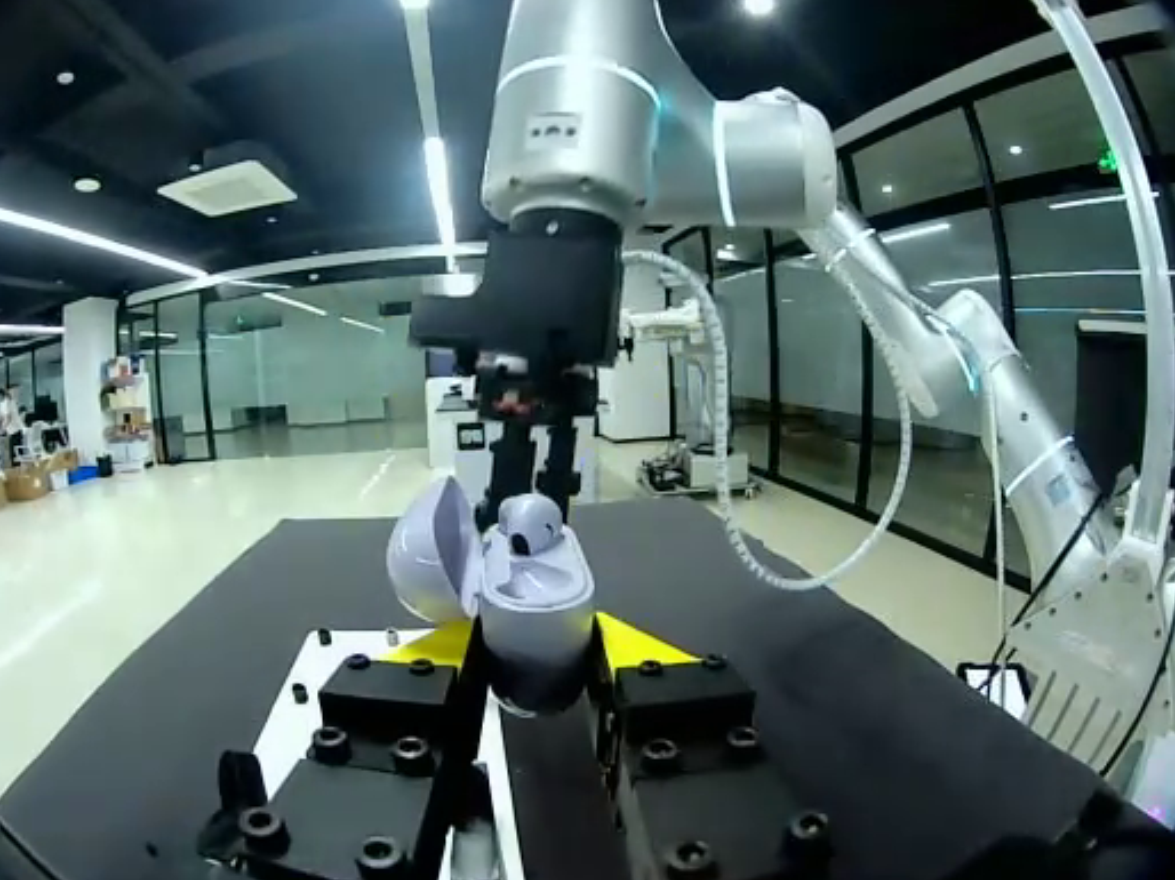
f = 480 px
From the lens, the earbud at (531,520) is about 11 cm away.
